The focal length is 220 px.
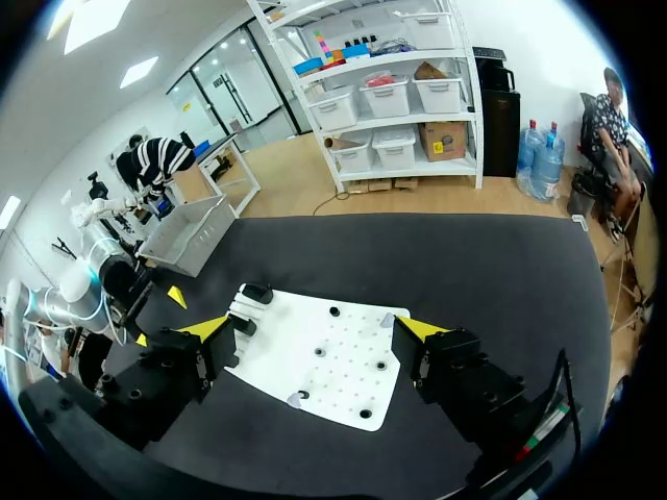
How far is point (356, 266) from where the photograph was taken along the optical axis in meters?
0.341

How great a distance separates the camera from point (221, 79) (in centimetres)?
273.2

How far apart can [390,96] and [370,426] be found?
55.96 inches

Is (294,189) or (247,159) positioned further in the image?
(247,159)

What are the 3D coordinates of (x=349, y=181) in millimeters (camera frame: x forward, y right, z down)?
(1840, 249, -529)

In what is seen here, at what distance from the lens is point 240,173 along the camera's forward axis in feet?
10.328

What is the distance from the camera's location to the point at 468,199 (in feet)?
4.155

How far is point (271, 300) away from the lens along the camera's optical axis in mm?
338

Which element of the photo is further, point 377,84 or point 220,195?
point 377,84

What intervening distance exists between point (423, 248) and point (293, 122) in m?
3.589

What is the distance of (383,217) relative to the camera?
39.1cm

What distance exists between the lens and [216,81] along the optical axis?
108.80 inches

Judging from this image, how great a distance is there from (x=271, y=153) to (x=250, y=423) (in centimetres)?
357.3

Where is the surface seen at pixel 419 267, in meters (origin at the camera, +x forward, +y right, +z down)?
(0.295, 0.142, 0.035)

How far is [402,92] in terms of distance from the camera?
992mm

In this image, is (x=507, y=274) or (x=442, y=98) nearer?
(x=507, y=274)

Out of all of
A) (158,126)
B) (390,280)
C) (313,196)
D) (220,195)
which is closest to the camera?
(390,280)

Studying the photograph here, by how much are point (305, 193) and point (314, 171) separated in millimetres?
391

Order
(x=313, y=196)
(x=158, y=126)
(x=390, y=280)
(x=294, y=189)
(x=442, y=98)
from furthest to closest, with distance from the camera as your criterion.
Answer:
(x=158, y=126) > (x=294, y=189) > (x=313, y=196) > (x=442, y=98) > (x=390, y=280)

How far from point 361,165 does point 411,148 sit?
412 mm

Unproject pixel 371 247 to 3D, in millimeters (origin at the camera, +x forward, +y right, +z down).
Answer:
(355, 83, 7)

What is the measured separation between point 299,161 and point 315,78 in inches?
58.76

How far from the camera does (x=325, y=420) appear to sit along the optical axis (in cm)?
19.8
